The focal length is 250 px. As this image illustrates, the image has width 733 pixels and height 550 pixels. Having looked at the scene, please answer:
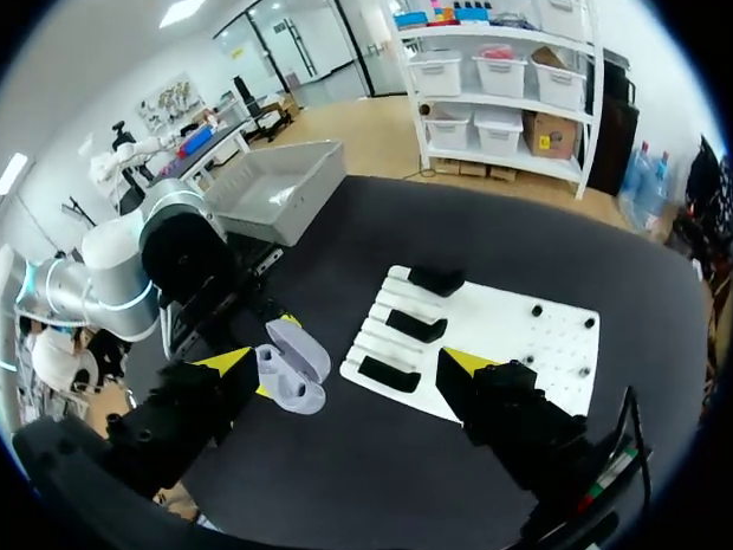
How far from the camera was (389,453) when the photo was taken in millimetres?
212

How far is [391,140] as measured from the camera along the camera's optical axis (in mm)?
2032

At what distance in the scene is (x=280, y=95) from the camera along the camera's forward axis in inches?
121.87

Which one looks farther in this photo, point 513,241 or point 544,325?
point 513,241

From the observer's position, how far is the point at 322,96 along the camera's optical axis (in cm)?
325.1

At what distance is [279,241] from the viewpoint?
1.409ft

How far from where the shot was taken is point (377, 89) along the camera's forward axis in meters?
2.838

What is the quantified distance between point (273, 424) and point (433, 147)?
5.703 feet

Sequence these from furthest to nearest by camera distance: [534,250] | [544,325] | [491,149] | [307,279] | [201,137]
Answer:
[201,137], [491,149], [307,279], [534,250], [544,325]

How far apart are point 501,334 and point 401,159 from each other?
185.4cm

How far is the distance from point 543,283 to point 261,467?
42.3 cm

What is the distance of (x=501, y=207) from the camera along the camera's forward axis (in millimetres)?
348

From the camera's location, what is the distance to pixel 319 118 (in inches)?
114.78

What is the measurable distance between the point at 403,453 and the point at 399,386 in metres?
0.078

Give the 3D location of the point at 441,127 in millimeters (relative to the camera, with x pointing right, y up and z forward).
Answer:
(484, 923, 1327)

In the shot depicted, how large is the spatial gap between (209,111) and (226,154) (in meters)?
0.920

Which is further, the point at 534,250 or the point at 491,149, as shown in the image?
the point at 491,149

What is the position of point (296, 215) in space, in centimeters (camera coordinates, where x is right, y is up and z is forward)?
(-11.9, 10.0, 40.5)

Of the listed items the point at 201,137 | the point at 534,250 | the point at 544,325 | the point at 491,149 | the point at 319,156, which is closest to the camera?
the point at 544,325

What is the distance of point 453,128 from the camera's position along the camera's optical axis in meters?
1.298

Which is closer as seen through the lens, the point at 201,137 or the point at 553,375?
the point at 553,375

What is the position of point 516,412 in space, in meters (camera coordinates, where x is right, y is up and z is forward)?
(0.041, -0.038, 0.052)

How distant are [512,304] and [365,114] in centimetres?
304.4
